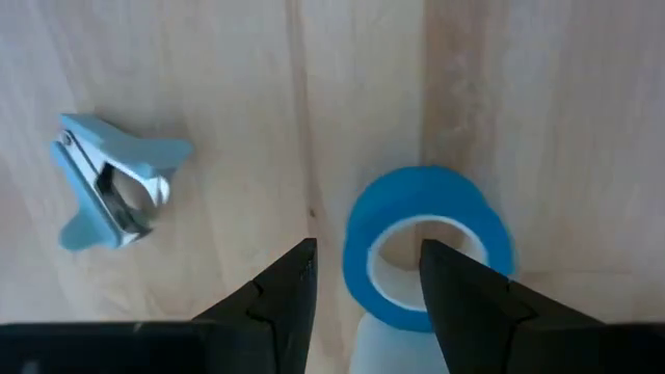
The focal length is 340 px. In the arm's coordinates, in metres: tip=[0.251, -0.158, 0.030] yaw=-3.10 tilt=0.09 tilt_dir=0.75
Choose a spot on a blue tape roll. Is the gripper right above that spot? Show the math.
Blue tape roll: pixel (420, 189)
Going straight down, the gripper lands at: (365, 225)
Offset right in the picture ≈ 0.020 m
Offset up in the picture ≈ 0.012 m
Picture right, in the arm's axes = (cos(yaw), sin(yaw)) = (cos(-3.10), sin(-3.10)) = (-0.999, -0.042)
Picture up, in the arm's axes = (-sin(yaw), cos(yaw)) = (0.042, -0.999)
Move = offset right · picture right + offset up · picture up = 0.020 · (-0.999, -0.042) + 0.012 · (0.042, -0.999) = (-0.019, -0.013) m
Goal = tip + move = (0.251, -0.158) + (-0.019, -0.013) = (0.232, -0.171) m
Distance to move = √((-0.019)² + (-0.013)²) = 0.023 m
Lined up (within 0.02 m)? 0.023 ≥ 0.02, so no
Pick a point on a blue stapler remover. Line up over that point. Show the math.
Blue stapler remover: pixel (109, 183)
Going straight down, the gripper lands at: (365, 225)
Offset right in the picture ≈ -0.105 m
Offset up in the picture ≈ 0.010 m
Picture right, in the arm's axes = (cos(yaw), sin(yaw)) = (cos(-3.10), sin(-3.10)) = (-0.999, -0.042)
Picture up, in the arm's axes = (-sin(yaw), cos(yaw)) = (0.042, -0.999)
Move = offset right · picture right + offset up · picture up = -0.105 · (-0.999, -0.042) + 0.010 · (0.042, -0.999) = (0.105, -0.006) m
Goal = tip + move = (0.251, -0.158) + (0.105, -0.006) = (0.356, -0.164) m
Distance to move = √(0.105² + (-0.006)²) = 0.105 m
Lined up before moving (within 0.02 m)? 0.105 ≥ 0.02, so no
